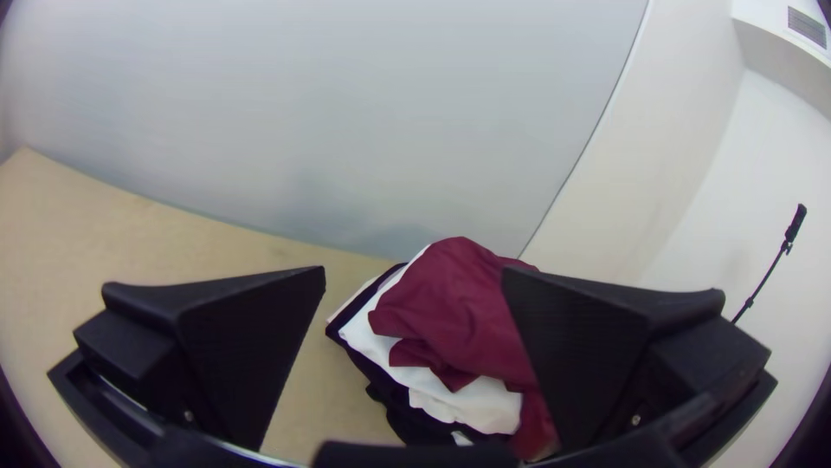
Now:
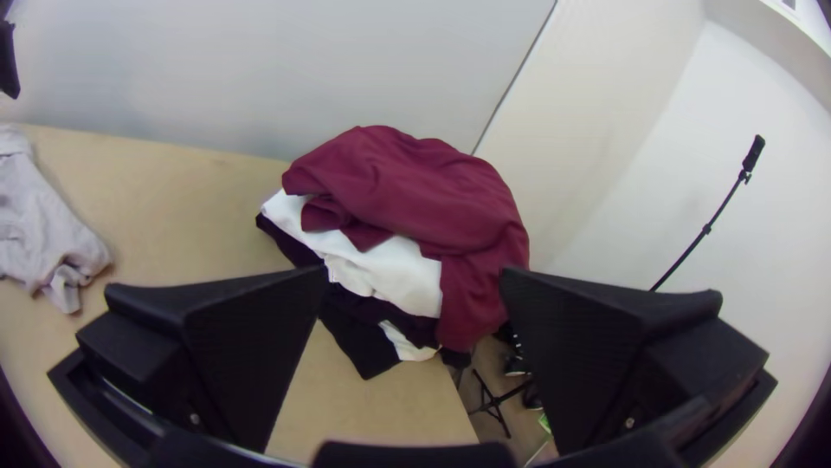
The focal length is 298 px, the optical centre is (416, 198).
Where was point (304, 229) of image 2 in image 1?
[391, 364]
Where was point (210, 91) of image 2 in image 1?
[267, 171]
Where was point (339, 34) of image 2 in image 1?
[408, 121]
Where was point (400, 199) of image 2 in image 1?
[494, 347]
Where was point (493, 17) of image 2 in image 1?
[561, 101]
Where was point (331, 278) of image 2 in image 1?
[413, 403]
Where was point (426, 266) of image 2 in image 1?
[509, 400]
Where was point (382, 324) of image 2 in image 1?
[453, 433]
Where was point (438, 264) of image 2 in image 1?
[520, 396]
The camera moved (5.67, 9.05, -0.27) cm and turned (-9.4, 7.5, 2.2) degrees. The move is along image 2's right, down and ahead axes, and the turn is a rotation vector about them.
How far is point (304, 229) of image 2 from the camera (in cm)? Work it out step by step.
Match in image 1: (391, 364)
Lens distortion: too large to triangulate
Depth ≈ 27.9 cm
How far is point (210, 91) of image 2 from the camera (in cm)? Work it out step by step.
Match in image 1: (267, 171)
Lens distortion: too large to triangulate
Depth ≈ 44.5 cm
